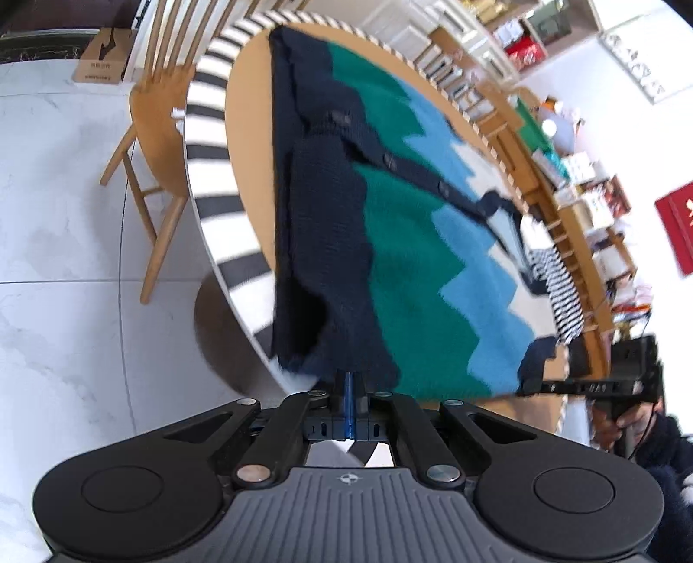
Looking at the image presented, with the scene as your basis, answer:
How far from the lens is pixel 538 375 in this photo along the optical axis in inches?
13.80

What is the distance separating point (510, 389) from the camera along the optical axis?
33.2cm

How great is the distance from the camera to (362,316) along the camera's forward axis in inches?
8.32

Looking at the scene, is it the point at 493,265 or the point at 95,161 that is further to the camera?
the point at 95,161

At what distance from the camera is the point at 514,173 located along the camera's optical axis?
3.621 ft

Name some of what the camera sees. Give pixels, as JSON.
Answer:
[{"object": "white marble tile floor", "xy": [56, 260]}]

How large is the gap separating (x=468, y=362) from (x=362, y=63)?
0.395 m

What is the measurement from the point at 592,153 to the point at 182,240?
174.2cm

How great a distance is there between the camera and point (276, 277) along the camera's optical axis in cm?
19.1

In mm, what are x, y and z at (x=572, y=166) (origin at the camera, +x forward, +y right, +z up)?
(1035, 923, 555)

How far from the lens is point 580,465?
5.4 cm

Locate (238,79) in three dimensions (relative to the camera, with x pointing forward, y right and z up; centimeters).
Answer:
(22.5, -9.8, 19.4)

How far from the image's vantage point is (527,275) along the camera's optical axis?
0.517 metres

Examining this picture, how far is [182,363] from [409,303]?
73.4 centimetres

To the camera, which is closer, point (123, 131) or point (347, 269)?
point (347, 269)

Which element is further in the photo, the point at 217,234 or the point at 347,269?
the point at 347,269

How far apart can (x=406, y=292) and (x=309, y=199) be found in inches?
4.07

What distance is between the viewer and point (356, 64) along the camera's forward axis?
0.346m
